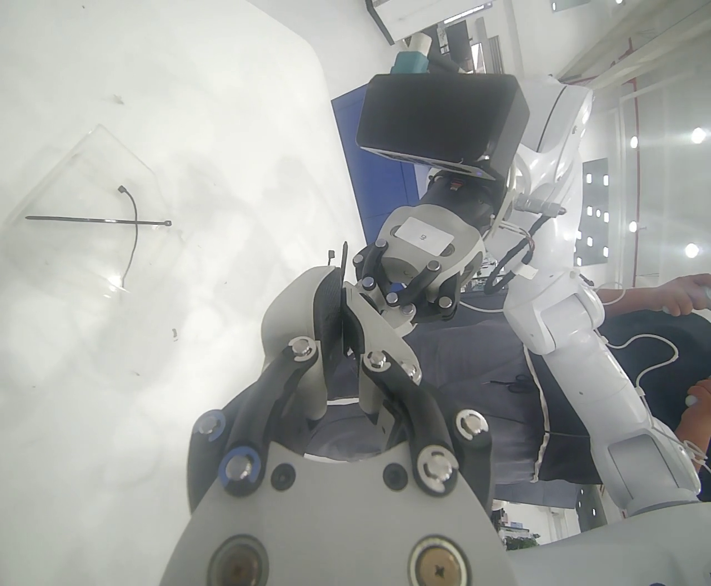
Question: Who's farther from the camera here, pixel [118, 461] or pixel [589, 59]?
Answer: Pixel [589, 59], it's more distant.

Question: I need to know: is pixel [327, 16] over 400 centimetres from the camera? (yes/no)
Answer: No

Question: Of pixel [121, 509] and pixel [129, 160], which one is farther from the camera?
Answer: Pixel [129, 160], I'd say.

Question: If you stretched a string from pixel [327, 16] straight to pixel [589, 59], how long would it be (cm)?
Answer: roughly 653.0 centimetres

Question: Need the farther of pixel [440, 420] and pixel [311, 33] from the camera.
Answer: Pixel [311, 33] is farther.

